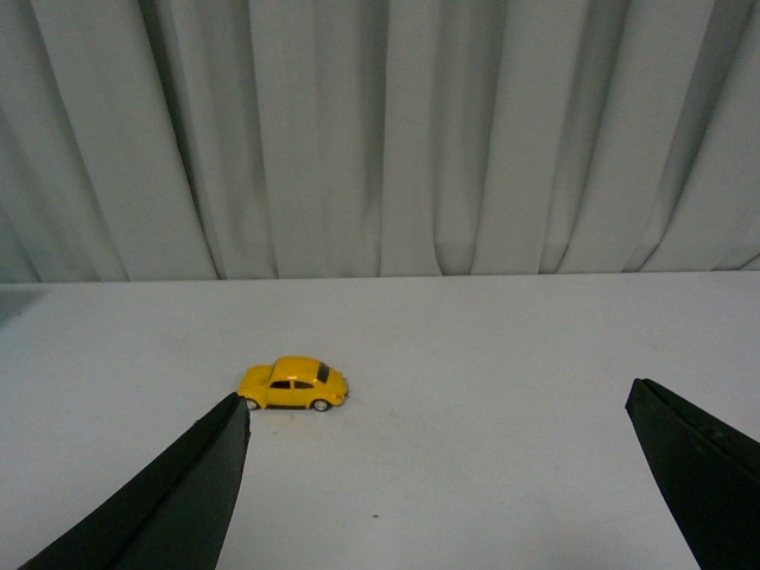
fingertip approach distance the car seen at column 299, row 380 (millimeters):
241
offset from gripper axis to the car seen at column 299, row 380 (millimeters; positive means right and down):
-79, 204
